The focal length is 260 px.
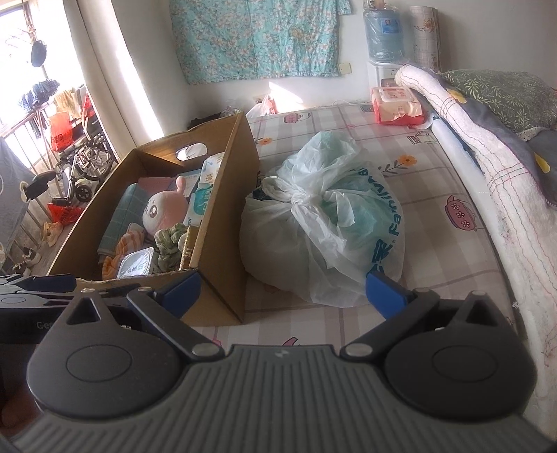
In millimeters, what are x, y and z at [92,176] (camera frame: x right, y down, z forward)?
(-1624, -297, 1800)

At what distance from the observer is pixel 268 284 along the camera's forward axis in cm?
31.8

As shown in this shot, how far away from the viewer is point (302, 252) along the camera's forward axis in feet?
0.920

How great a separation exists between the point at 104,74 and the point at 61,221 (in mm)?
1276

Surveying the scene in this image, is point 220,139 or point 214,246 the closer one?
point 214,246

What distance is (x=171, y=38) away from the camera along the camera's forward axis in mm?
1698

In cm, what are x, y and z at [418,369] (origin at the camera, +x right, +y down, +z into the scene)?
(3.1, 3.6, 4.5)

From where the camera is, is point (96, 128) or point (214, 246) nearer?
point (214, 246)

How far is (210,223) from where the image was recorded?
0.864 ft

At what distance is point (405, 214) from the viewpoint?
1.201 feet

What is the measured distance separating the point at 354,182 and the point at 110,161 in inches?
89.35

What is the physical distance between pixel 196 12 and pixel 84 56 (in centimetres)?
93.5

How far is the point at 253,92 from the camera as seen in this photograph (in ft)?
6.562

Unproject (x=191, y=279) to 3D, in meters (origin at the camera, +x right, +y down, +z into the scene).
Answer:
(-0.042, 0.032, 0.114)

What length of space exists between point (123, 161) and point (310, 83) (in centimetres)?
167.5

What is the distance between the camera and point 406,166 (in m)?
0.448

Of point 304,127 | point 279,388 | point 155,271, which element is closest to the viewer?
point 279,388

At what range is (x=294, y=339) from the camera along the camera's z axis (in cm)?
27.0

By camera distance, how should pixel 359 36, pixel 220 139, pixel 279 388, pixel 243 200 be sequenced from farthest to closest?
pixel 359 36
pixel 220 139
pixel 243 200
pixel 279 388

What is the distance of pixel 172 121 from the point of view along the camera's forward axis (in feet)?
5.914

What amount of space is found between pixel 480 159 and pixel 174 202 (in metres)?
0.544

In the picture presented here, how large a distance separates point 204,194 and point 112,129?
5.448ft

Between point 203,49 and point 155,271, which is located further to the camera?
point 203,49
